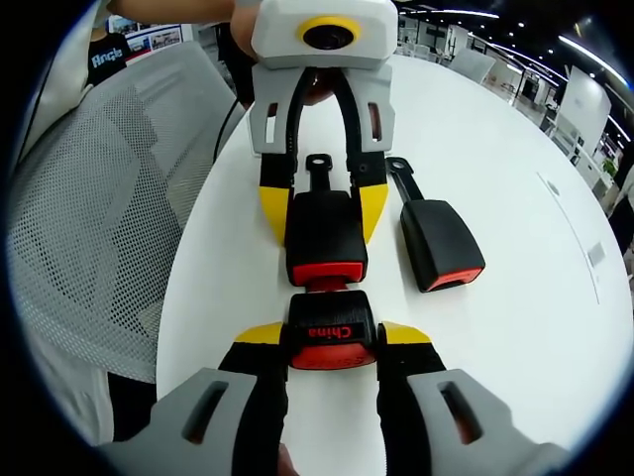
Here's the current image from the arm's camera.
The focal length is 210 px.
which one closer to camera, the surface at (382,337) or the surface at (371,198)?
the surface at (382,337)
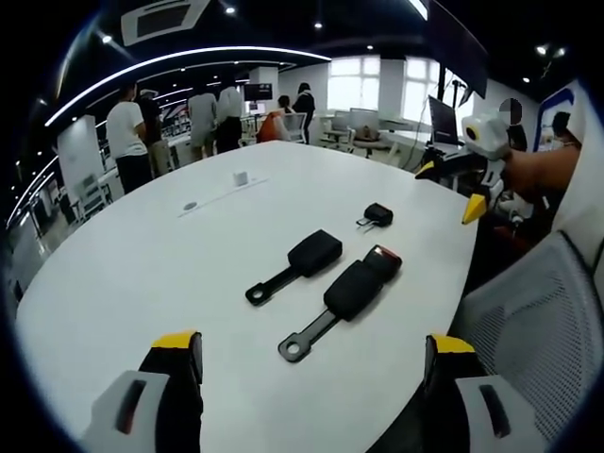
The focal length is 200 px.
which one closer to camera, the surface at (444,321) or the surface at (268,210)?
the surface at (444,321)
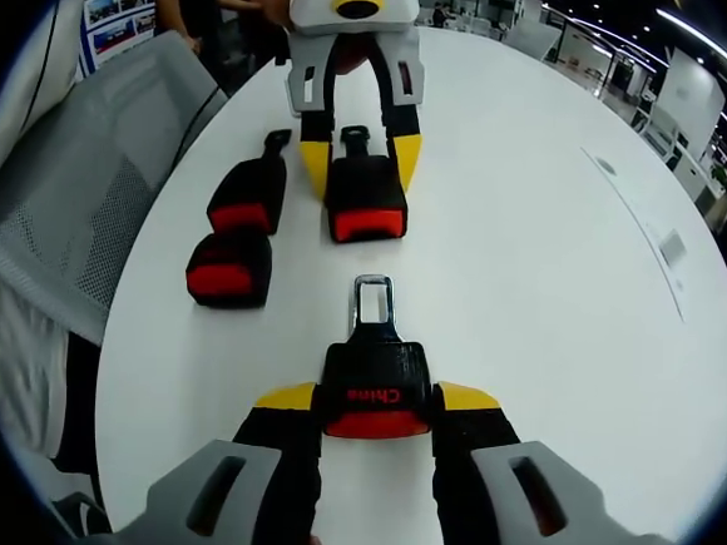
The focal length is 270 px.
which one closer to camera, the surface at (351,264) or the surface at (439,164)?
the surface at (351,264)
